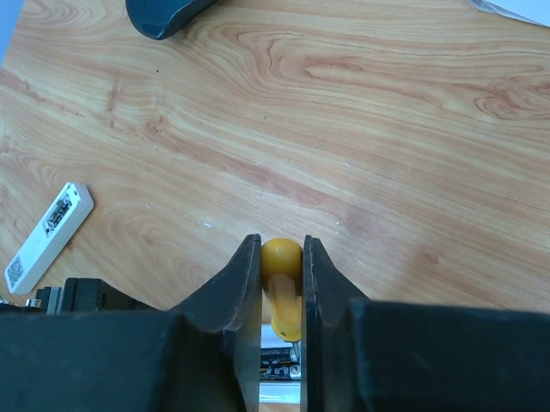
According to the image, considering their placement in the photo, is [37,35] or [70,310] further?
[37,35]

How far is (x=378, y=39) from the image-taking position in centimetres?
25.8

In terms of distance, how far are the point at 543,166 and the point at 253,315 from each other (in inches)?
7.54

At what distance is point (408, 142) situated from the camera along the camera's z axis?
23.5 cm

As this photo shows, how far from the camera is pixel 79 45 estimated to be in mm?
469

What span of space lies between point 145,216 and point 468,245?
0.275m

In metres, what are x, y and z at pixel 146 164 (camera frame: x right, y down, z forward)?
(-0.126, -0.041, 0.363)

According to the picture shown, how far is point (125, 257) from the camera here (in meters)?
0.358

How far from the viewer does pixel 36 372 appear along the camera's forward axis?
32mm

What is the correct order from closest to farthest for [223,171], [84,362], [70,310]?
[84,362] → [70,310] → [223,171]

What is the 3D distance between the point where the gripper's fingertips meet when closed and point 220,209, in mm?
162

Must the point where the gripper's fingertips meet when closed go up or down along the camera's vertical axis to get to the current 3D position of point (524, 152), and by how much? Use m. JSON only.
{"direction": "up", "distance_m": 0.047}

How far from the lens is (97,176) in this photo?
403 millimetres

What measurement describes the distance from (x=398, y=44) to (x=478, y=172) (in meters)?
0.105

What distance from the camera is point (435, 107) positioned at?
0.231 meters

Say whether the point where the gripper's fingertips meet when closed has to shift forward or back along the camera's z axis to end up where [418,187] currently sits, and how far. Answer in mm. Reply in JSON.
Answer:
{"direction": "forward", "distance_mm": 79}

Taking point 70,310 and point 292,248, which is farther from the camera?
point 70,310

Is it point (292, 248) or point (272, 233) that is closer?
point (292, 248)

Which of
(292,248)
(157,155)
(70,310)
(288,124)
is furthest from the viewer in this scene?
(157,155)

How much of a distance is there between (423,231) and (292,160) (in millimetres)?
107

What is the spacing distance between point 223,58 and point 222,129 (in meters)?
0.068

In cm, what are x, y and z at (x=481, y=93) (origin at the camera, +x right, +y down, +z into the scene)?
(12.4, -6.7, 21.8)

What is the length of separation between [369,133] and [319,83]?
0.059m

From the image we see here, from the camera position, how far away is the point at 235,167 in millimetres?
305

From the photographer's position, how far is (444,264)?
0.213 metres

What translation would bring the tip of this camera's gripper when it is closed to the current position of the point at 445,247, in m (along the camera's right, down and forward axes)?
(0.104, 0.007, 0.065)

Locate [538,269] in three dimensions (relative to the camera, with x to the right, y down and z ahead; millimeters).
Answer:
(138, 33, 190)
